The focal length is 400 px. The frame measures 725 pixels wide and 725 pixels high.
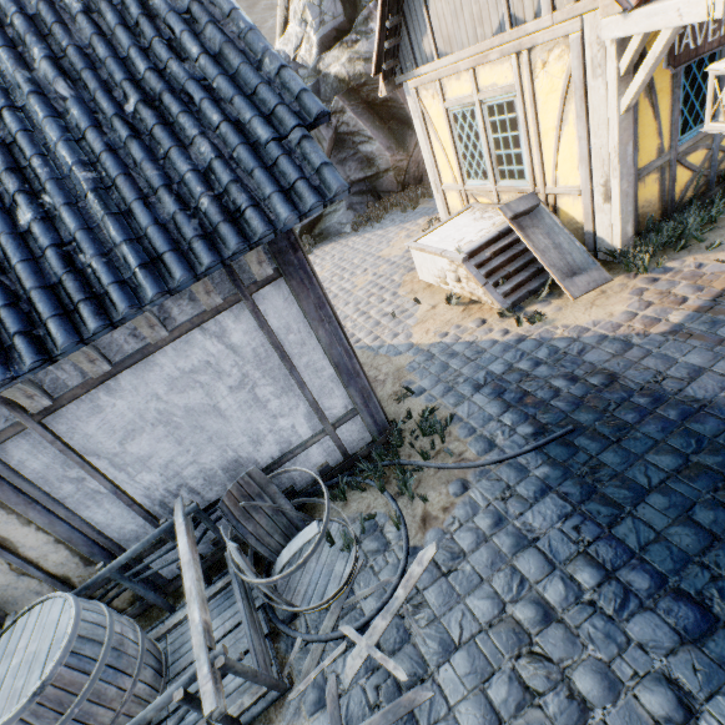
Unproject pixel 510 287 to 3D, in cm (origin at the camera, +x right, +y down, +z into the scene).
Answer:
(220, -111, 604)

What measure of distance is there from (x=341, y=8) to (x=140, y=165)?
11.8 m

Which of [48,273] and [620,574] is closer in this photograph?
[48,273]

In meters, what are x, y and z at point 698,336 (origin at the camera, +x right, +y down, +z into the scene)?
(3.56, -0.27, 4.38)

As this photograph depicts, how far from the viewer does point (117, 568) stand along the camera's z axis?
393 centimetres

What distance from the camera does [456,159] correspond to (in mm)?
7526

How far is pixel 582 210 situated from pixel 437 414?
148 inches

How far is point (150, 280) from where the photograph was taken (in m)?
2.32

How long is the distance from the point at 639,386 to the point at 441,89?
576 cm

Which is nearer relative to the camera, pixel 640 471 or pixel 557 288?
pixel 640 471

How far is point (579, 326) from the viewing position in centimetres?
518

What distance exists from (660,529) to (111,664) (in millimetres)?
4362

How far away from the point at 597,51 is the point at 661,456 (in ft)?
14.5

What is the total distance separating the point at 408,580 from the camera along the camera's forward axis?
3.48 metres

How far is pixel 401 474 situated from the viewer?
4192 millimetres

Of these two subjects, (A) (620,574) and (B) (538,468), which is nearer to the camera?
(A) (620,574)

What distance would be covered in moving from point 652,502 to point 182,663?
4287 mm

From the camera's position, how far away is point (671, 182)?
18.9 ft

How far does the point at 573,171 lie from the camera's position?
5.69m

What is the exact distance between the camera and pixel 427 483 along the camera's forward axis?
421 cm

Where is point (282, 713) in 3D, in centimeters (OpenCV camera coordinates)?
(-63, 275, 307)

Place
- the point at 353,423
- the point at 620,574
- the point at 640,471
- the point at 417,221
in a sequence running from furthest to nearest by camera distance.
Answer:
1. the point at 417,221
2. the point at 353,423
3. the point at 640,471
4. the point at 620,574

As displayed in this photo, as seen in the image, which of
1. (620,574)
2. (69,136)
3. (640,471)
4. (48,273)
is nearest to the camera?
(48,273)
